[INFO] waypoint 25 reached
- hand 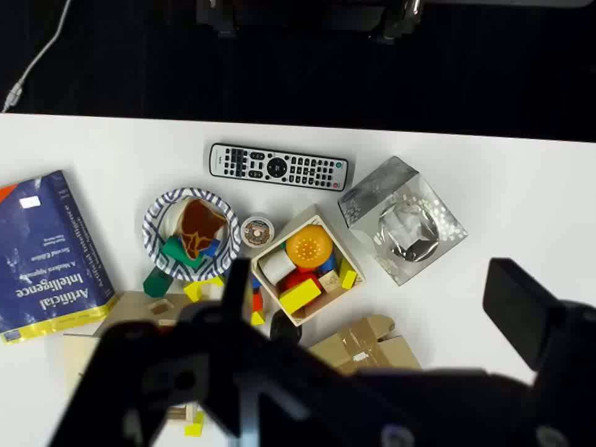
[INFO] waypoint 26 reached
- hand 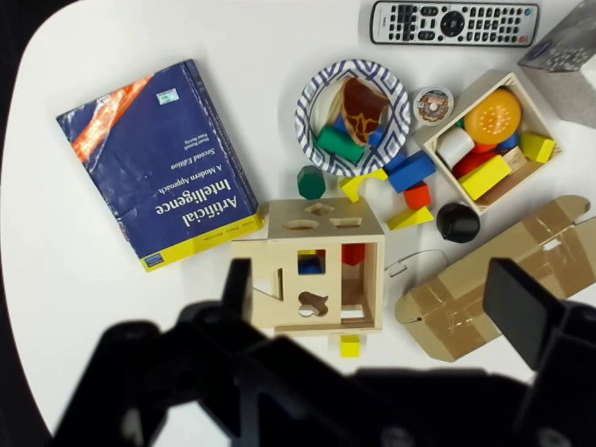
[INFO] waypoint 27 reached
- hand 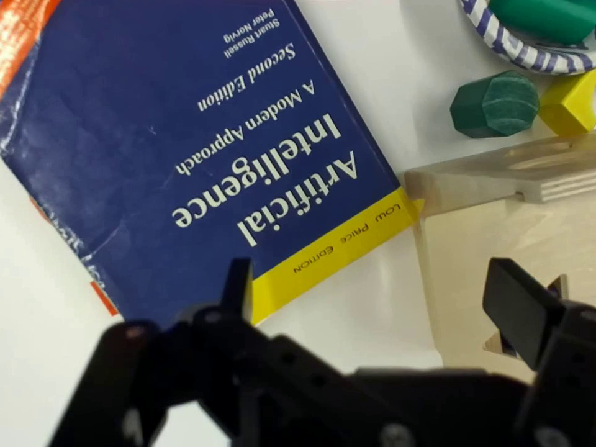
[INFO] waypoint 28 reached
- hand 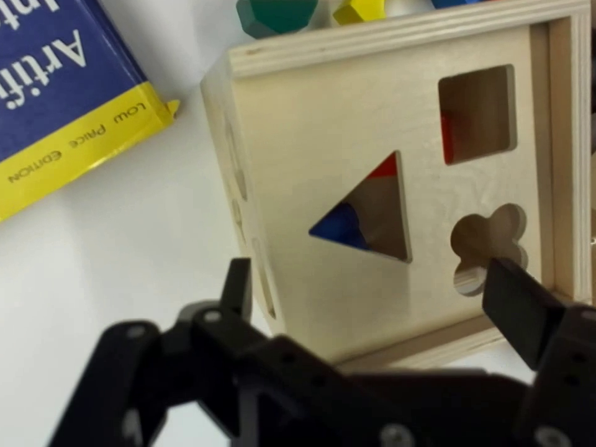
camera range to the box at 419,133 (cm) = 18.3
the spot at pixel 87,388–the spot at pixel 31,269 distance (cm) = 23.0
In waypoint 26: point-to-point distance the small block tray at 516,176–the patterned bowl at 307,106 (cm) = 29.6
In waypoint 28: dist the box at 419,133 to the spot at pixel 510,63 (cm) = 4.6
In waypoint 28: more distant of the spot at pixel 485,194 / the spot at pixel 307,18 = spot at pixel 307,18
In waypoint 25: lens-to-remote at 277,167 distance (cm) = 67.8
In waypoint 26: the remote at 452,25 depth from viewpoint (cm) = 57.4
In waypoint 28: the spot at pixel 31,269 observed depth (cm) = 28.2
